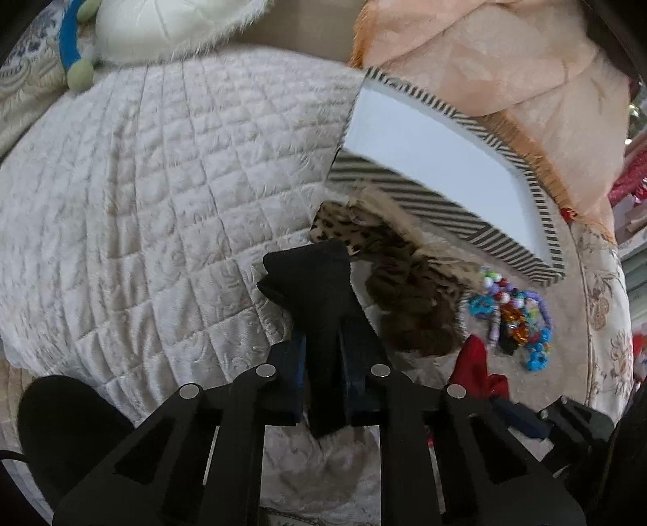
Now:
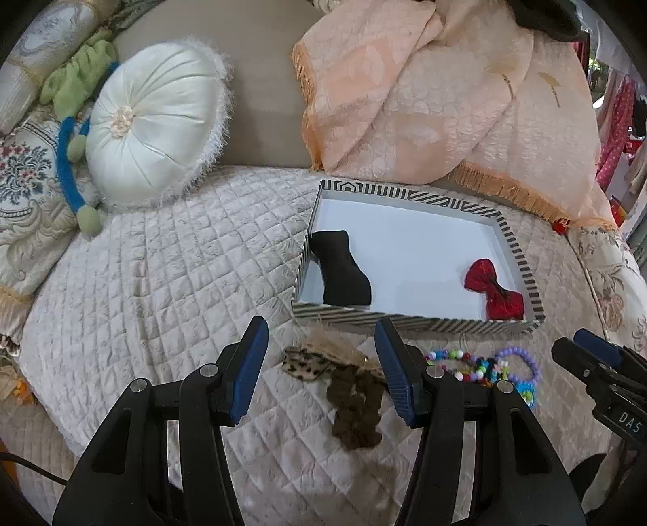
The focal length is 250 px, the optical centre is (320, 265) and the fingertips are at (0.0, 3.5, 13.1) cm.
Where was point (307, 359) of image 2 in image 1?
[353, 222]
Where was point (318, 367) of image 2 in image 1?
[360, 241]
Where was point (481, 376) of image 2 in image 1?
[519, 305]
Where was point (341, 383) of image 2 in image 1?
[395, 263]
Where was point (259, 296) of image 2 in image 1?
[283, 147]
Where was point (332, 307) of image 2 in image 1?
[388, 170]
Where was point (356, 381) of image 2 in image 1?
[411, 268]
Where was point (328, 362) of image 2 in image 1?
[376, 237]
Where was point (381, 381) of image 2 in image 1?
[442, 273]
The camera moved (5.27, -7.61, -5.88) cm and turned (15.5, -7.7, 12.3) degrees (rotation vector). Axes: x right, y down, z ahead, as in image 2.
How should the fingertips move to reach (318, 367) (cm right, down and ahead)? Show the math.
Match in image 1: (360, 241)
Lens distortion: small
Corrected for the turn = (360, 241) rotated by (-15.5, 7.7, -12.3) degrees = (397, 297)
Parallax in x = 397 − 318 = 79 px
Pixels from centre = 397 − 320 = 77 px
Depth = (focal length × move right − pixels from centre × move ahead) ÷ parallax = (250 × 5.27 − 77 × (-5.88)) ÷ 79 = (1317.5 − (-452.76)) ÷ 79 = 1770.26 ÷ 79 = 22.4 cm
Right of the camera ≈ -0.2 cm
Down from the camera ≈ 9.8 cm
Offset = (right, down, depth) − fingertips = (-0.2, 9.8, 22.4) − (0.0, 3.5, 13.1) = (-0.2, 6.3, 9.3) cm
Is that point where the fingertips would close? no
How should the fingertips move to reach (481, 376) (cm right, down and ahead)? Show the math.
Match in image 1: (519, 305)
Lens distortion: too large to triangulate
Estimated depth ≈ 19.6 cm
Right of the camera ≈ 16.3 cm
Down from the camera ≈ 11.3 cm
Offset = (right, down, depth) − fingertips = (16.3, 11.3, 19.6) − (0.0, 3.5, 13.1) = (16.3, 7.8, 6.5) cm
Is that point where the fingertips would close? no
